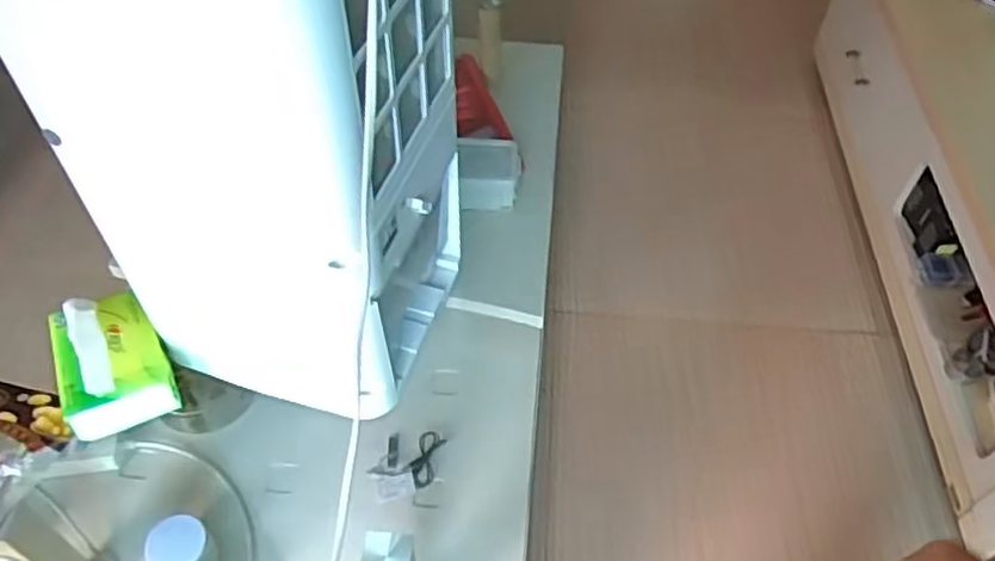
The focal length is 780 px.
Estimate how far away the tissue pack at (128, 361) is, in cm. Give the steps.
Edge pixels: (93, 301), (130, 428)
Physical span ~ 13.9 cm
Span in the image = sqrt((130 - 93)**2 + (428 - 301)**2) = 132 px
Distance from the camera = focal length * physical span / span in the image = 780 * 13.9 / 132 = 82.1 cm
